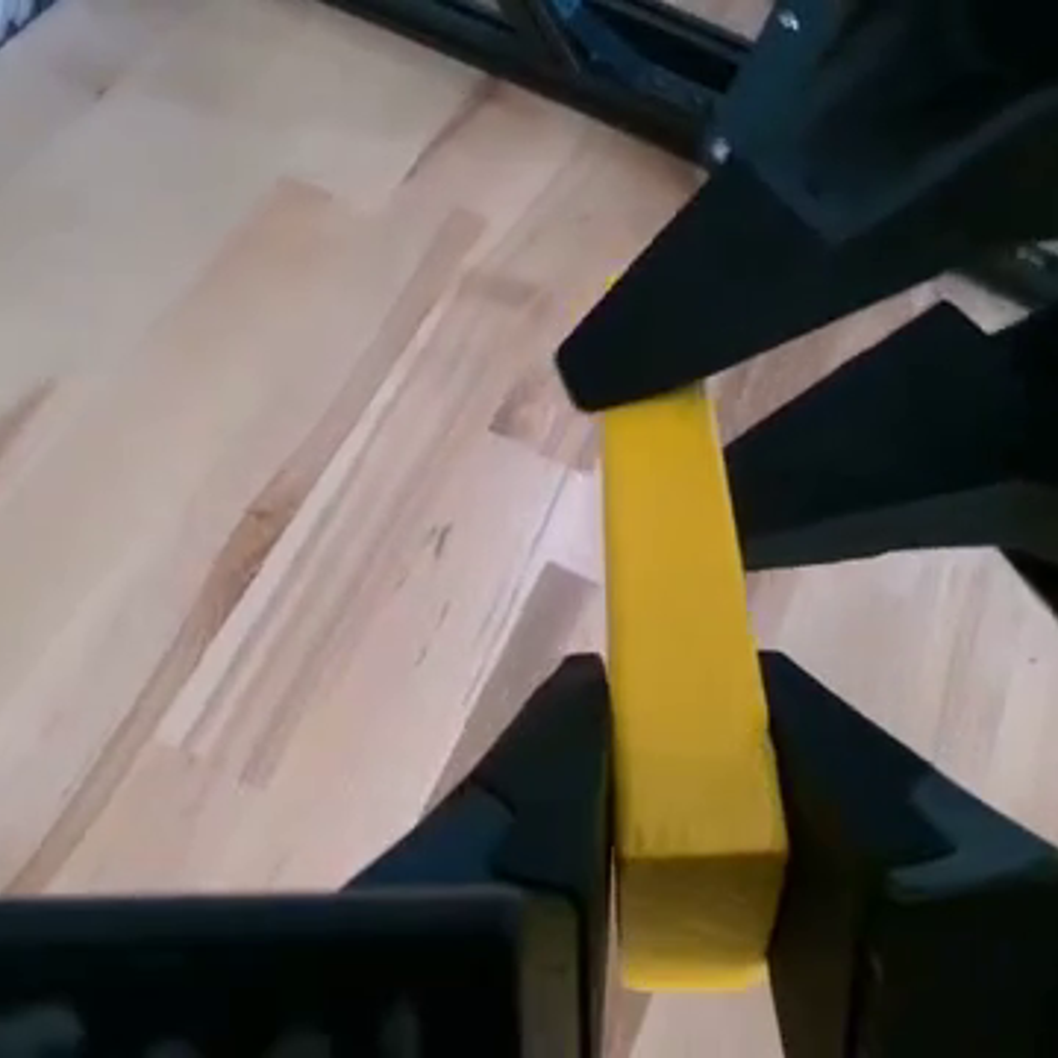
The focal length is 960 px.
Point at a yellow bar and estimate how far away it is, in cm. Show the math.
Pixel: (692, 750)
Opposite edges: (611, 693), (758, 686)
Size in the image = √((758 - 611)² + (693 - 686)²) = 147 px
Physical size ≈ 1.4 cm
Depth = focal length × physical size / size in the image = 960 × 1.4 / 147 = 9.1 cm
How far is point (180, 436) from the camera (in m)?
0.35
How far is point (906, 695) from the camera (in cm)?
35.9
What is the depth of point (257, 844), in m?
0.30
